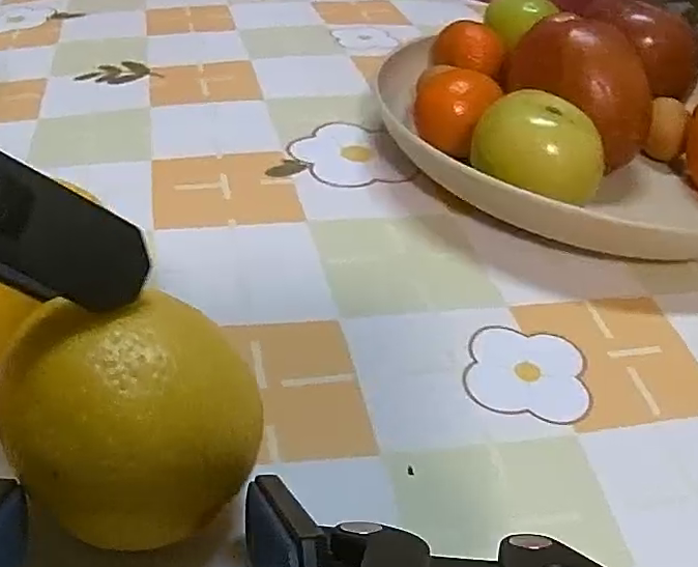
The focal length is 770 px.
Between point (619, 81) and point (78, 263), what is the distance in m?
0.227

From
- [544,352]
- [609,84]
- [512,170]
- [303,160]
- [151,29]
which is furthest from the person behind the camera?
[151,29]

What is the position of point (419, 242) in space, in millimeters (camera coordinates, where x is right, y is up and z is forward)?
(25, 14, 272)

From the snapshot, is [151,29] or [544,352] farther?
[151,29]

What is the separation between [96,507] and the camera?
12.5 cm

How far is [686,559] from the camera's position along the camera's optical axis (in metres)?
0.170

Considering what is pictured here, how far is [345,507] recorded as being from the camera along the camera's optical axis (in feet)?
0.589

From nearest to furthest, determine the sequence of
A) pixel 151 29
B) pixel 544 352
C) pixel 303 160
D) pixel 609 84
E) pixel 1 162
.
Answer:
pixel 1 162 < pixel 544 352 < pixel 609 84 < pixel 303 160 < pixel 151 29

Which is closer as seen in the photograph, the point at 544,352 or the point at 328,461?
the point at 328,461

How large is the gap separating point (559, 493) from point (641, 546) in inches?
1.02

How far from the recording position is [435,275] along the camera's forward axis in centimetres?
25.6

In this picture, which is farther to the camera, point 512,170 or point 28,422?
point 512,170

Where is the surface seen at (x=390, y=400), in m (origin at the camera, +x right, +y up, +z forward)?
(0.012, -0.031, 0.210)

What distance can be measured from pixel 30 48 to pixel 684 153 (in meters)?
0.366

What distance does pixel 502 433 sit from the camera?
20.1 centimetres

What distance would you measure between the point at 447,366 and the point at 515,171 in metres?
0.075

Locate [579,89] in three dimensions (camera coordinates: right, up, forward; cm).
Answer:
(9.0, 7.1, 27.8)

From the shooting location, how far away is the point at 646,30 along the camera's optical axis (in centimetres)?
31.8

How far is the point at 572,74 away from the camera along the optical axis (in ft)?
0.915

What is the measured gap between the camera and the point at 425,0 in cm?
51.5

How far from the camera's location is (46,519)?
166mm

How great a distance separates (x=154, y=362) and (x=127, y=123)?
24.1cm

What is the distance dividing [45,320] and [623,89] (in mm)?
235
